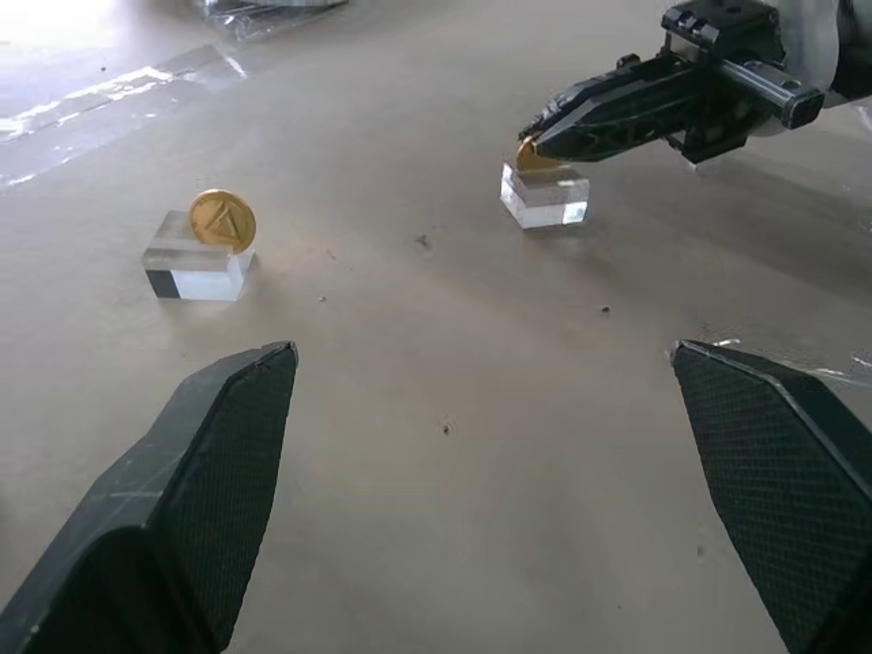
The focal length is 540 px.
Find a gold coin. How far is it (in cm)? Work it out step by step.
Location: (222, 217)
Edge pixels: (190, 209), (255, 229)
Size in the image = √((255 - 190)² + (229 - 209)²) = 68 px
True size ≈ 2.3 cm
Depth = focal length · true size / size in the image = 540 · 2.3 / 68 = 18.3 cm
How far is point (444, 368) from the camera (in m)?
0.164
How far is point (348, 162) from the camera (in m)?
0.241
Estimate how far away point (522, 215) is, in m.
0.212
